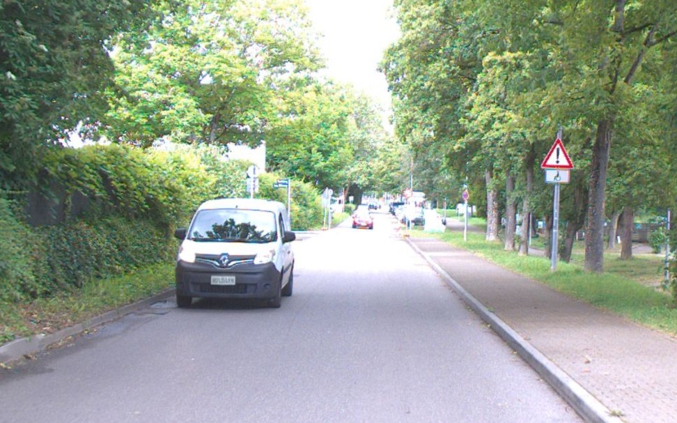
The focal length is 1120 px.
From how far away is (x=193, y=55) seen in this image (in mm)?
54703

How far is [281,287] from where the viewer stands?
63.0 feet

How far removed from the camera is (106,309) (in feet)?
55.2

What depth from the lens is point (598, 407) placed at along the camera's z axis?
8.51 metres

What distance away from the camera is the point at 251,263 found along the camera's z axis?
19137 mm

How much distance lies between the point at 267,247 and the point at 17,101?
7.24 meters

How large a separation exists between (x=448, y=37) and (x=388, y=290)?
20.7 metres

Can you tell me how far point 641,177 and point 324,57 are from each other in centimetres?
2642

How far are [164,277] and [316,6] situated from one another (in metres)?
37.2

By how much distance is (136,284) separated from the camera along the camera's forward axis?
19.6 metres

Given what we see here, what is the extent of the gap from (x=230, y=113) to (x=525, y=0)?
1421 inches

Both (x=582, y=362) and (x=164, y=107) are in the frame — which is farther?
(x=164, y=107)

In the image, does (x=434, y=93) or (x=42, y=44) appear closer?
(x=42, y=44)

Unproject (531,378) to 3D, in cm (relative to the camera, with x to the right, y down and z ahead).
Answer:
(188, 155, 1087)

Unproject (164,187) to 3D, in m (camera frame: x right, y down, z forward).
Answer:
(-3.68, -0.47, 24.14)

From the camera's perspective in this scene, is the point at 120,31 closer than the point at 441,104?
Yes

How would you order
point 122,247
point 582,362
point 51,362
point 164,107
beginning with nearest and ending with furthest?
point 582,362 → point 51,362 → point 122,247 → point 164,107

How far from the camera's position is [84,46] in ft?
43.6

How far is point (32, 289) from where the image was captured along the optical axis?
51.4 feet

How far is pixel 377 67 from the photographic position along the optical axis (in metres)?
44.3

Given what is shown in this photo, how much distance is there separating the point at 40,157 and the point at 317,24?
43567mm

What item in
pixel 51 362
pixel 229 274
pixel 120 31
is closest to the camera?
pixel 51 362

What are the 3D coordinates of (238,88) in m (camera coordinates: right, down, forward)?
(-4.91, -5.81, 56.10)
